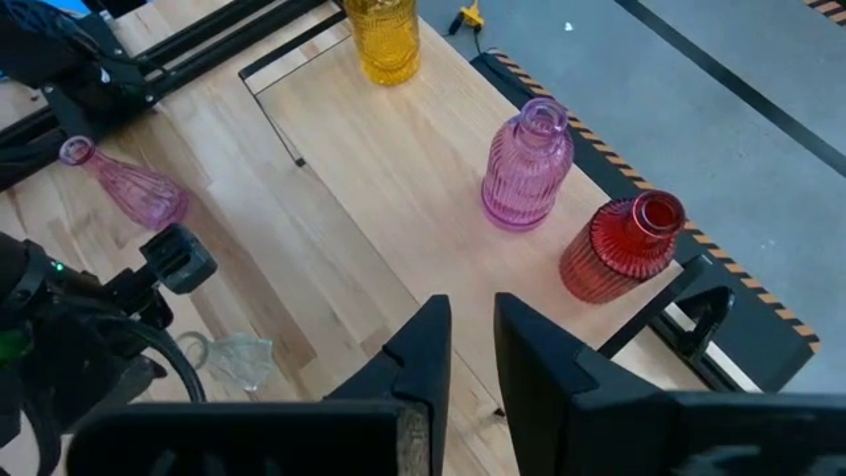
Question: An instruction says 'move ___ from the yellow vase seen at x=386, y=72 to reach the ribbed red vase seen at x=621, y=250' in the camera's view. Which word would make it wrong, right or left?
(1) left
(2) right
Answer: (1)

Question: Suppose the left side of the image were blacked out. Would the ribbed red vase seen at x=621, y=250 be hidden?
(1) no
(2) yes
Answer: (1)

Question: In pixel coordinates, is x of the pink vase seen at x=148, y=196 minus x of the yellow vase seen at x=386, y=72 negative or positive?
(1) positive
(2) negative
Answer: (2)

